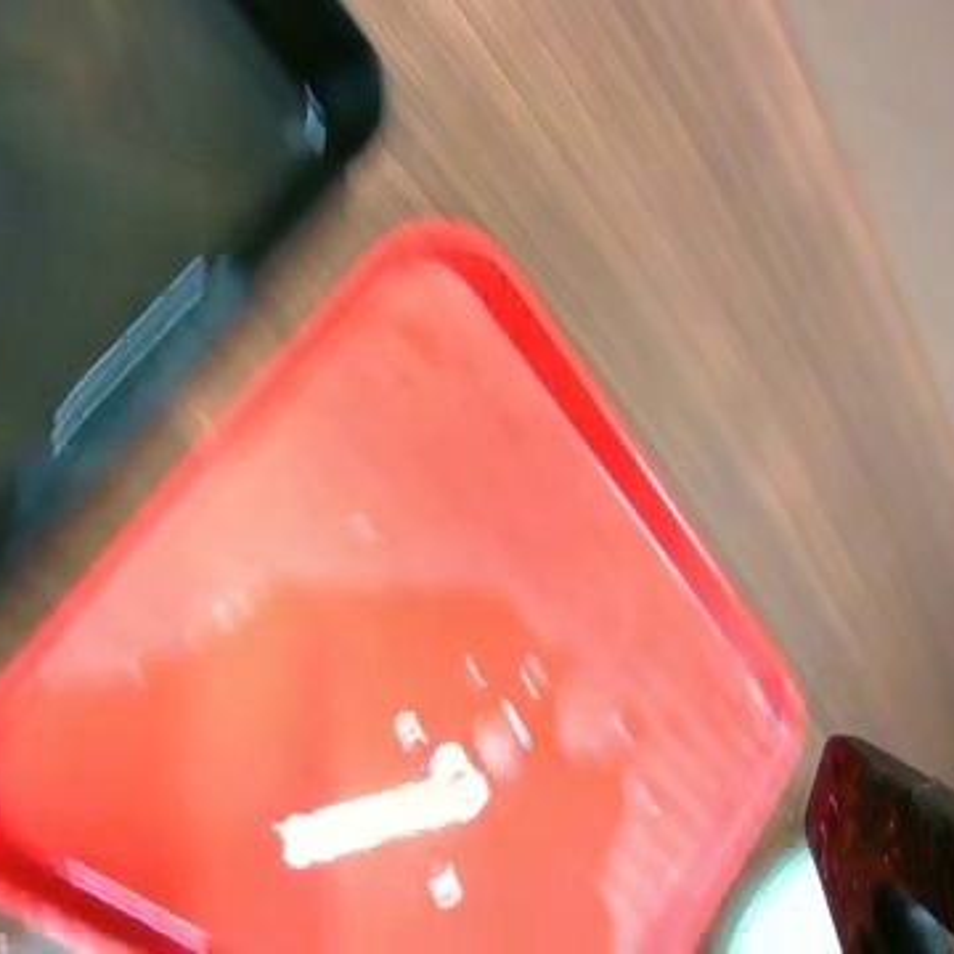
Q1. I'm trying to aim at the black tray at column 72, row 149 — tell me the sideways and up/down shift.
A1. Go 9.9 centimeters left and 4.6 centimeters up.

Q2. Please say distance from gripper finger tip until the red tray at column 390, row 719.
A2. Around 28.3 centimeters to the red tray at column 390, row 719.

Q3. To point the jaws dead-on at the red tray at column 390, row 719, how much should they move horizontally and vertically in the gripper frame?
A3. Move 0.3 centimeters right and 18.3 centimeters down.

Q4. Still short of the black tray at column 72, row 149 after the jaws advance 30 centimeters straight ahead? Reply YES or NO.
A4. NO

